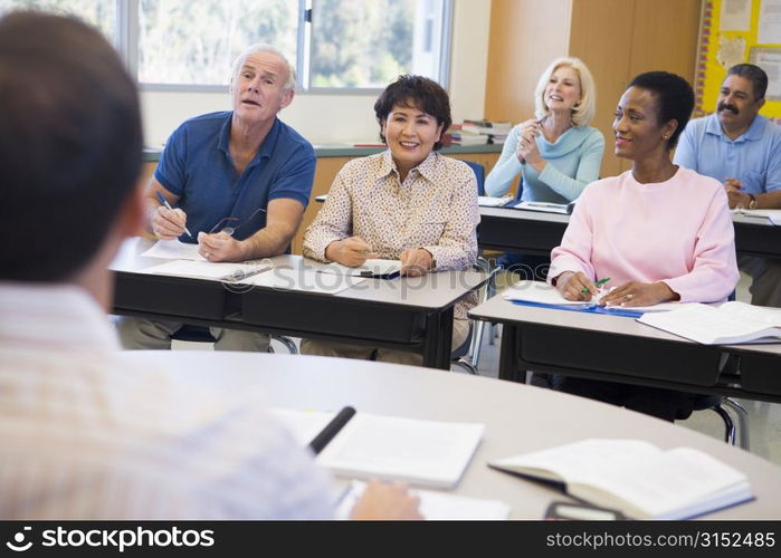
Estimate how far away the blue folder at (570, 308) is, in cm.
257.8
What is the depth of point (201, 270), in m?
2.88
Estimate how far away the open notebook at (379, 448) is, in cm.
148.8
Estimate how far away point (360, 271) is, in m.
2.96
